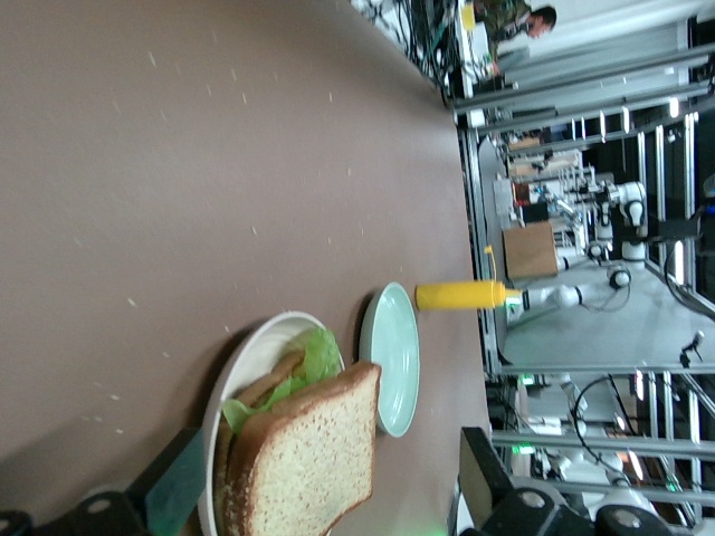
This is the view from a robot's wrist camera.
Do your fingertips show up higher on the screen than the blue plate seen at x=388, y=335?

no

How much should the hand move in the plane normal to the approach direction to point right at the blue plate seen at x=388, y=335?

0.047m to the right; 0.065m down

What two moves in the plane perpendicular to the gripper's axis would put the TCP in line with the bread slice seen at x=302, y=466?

0.028m to the left; 0.071m down

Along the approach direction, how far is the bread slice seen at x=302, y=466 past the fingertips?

0.105m

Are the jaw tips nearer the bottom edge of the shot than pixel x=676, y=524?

no

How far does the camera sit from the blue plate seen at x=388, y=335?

0.610m

